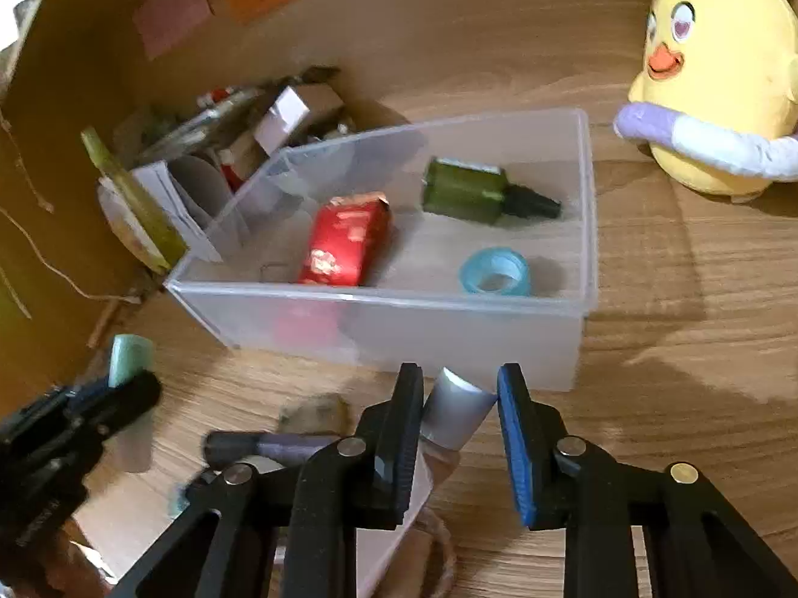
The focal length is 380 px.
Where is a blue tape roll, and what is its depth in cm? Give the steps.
Position in the image: (494, 273)
Edges: (459, 270), (529, 272)
Span in the image = √((529 − 459)² + (272 − 270)²) = 70 px
True span ≈ 4.1 cm
Depth = focal length × true span ÷ span in the image = 380 × 4.1 ÷ 70 = 22.3 cm
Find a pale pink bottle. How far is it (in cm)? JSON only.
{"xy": [457, 409], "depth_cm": 11.1}
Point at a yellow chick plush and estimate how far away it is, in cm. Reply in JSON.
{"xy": [723, 82], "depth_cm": 15.2}
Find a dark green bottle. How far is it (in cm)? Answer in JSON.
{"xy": [469, 191], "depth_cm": 24.0}
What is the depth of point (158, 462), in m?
0.193
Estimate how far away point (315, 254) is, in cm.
27.0
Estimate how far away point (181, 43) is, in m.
0.303
